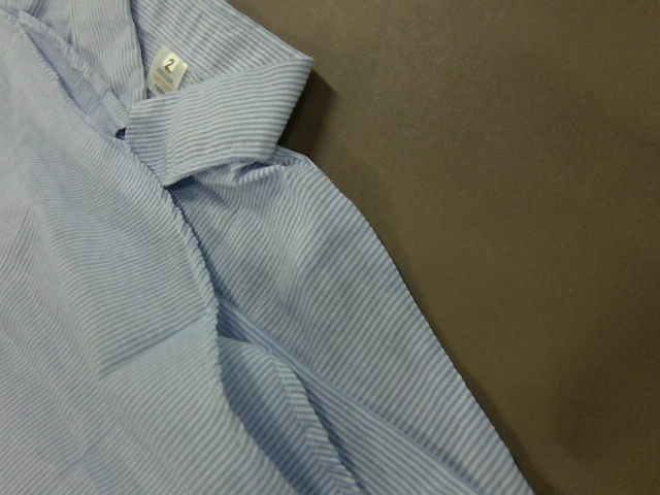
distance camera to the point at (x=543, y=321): 16 centimeters.
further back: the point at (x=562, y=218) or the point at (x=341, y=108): The point at (x=341, y=108).
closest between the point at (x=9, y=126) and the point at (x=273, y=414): The point at (x=273, y=414).
